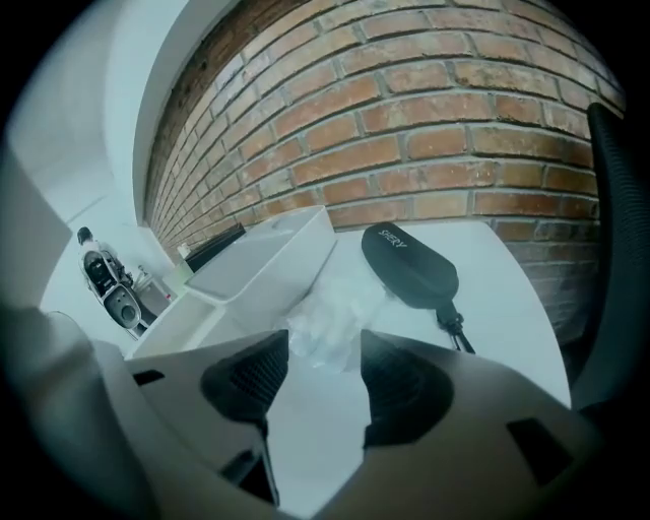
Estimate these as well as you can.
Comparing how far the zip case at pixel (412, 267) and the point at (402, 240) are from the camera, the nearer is the zip case at pixel (412, 267).
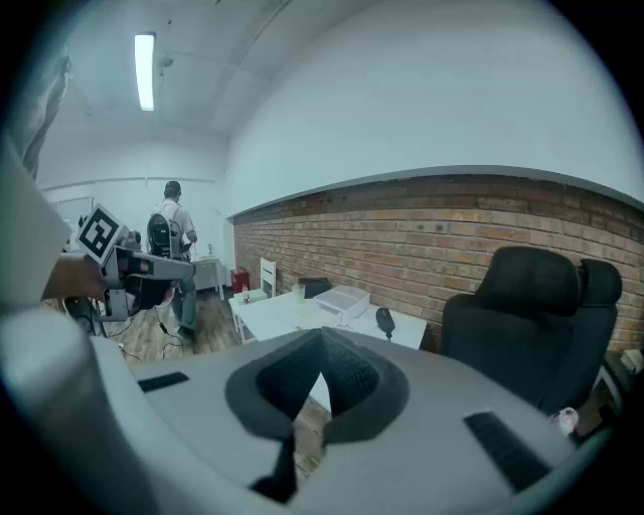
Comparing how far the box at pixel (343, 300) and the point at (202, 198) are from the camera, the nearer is the box at pixel (343, 300).
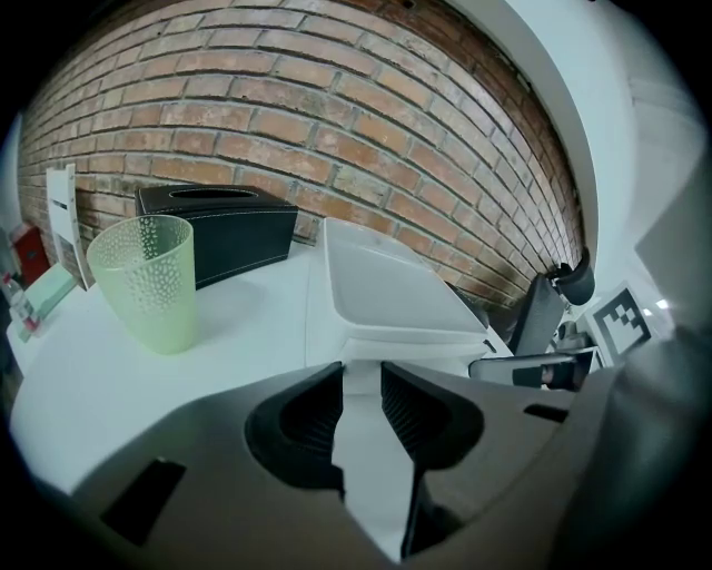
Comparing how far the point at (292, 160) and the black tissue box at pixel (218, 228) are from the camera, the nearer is the black tissue box at pixel (218, 228).
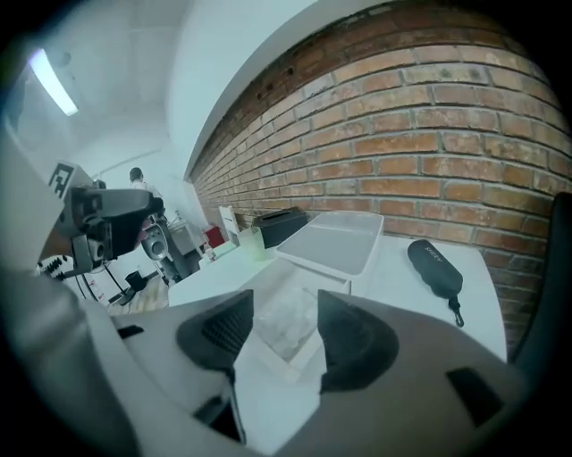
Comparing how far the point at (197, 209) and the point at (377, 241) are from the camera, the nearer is the point at (377, 241).
